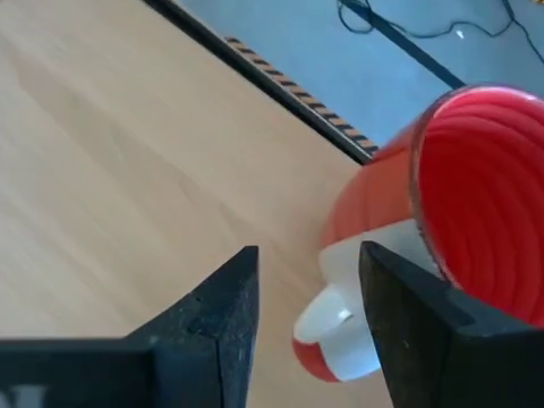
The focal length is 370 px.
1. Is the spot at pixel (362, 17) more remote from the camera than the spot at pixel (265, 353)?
yep
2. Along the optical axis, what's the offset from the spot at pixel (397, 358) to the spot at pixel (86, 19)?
12.5 cm farther.
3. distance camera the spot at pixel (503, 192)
Roughly 16.1 cm from the viewpoint.
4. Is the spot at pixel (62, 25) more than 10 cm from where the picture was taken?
yep
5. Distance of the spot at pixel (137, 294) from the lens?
Approximately 17.0 cm.
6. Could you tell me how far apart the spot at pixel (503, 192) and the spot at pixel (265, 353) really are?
That's roughly 13.1 cm.
